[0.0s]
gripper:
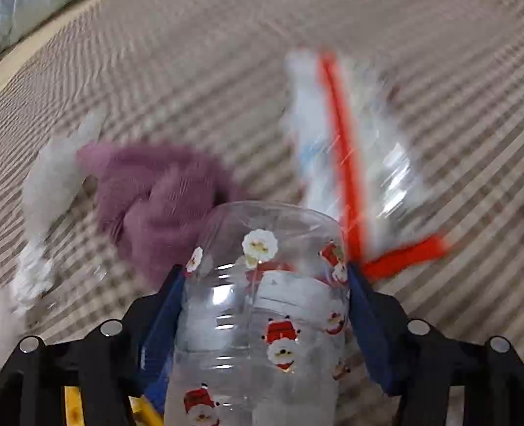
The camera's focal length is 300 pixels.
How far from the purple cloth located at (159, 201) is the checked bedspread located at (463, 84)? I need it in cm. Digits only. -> 24.9
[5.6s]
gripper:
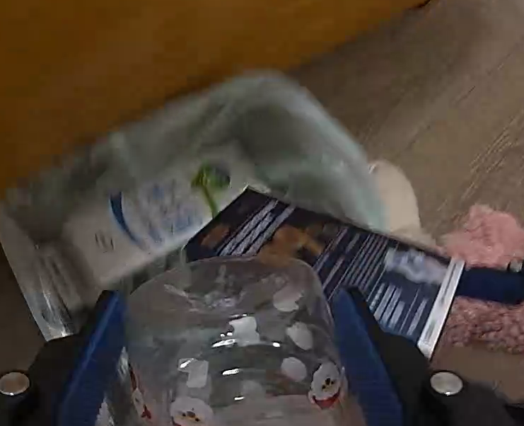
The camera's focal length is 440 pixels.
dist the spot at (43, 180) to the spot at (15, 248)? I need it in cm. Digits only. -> 5.4
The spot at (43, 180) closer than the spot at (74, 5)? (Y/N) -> N
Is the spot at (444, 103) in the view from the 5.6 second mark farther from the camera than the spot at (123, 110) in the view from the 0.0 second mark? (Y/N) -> Y
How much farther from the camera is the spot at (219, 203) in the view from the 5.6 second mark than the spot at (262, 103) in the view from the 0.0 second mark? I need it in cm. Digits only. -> 20.0
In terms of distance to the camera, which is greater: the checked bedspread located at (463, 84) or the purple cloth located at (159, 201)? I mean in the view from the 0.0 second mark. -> checked bedspread
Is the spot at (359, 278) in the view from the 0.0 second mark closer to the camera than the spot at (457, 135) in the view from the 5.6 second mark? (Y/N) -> Y
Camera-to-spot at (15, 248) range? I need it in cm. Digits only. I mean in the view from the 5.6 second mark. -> 26.4
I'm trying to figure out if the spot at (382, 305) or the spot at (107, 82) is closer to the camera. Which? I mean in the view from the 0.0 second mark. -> spot at (382, 305)
